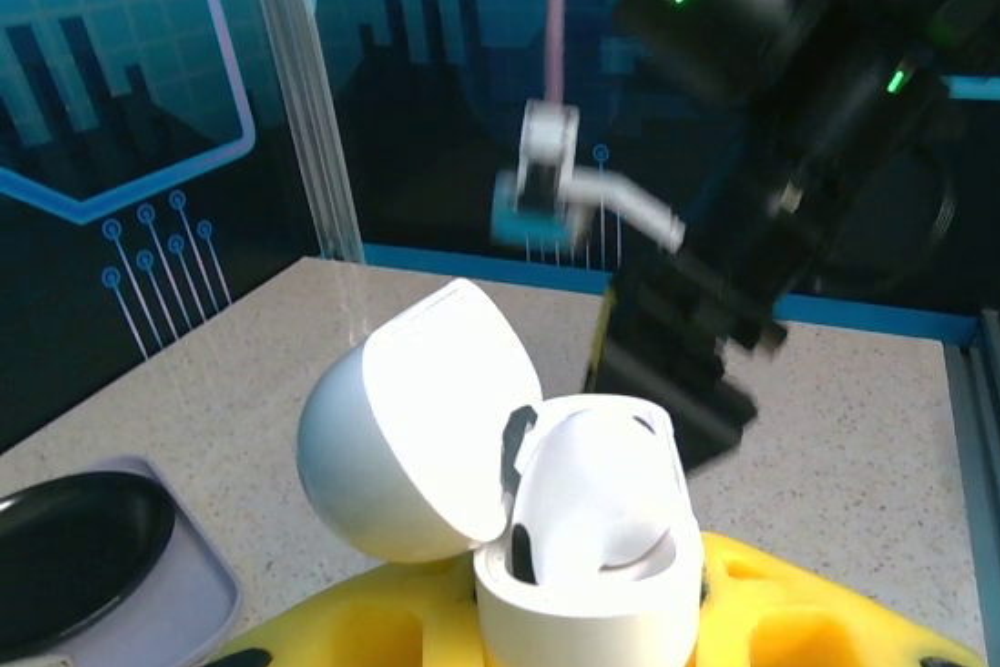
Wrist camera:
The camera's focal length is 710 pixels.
### Picture-wise, is the white earbud up or down from the lid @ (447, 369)?
Options: up | down
down

### With the gripper camera view in mind, would the white earbud be wider than 4 cm?
Options: No | Yes
No

